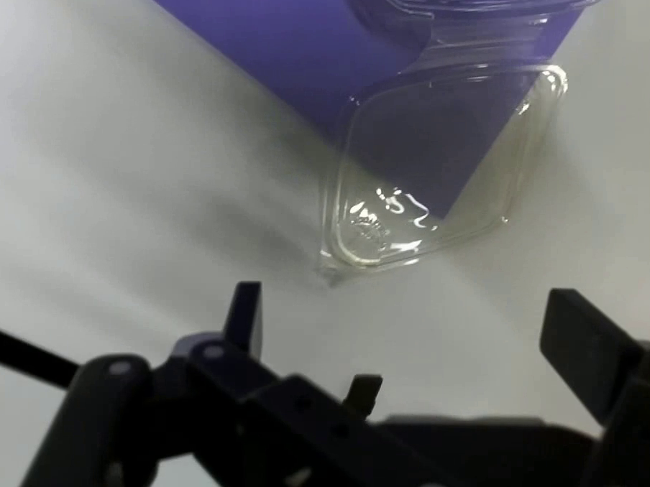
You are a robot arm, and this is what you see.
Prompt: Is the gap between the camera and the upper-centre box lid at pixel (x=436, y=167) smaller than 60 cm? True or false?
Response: true

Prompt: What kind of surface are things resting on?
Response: They are on a plain, whitish surface.

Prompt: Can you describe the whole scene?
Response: A clear plastic container, only partly in view, lies open over a purple sheet on a whitish surface. Black gripper parts stick into the view along the bottom and right edges.

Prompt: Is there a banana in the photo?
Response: No, there isn't.

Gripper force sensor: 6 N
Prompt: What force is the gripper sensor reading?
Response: 6 N

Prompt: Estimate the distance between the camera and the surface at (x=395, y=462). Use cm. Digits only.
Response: 7.5

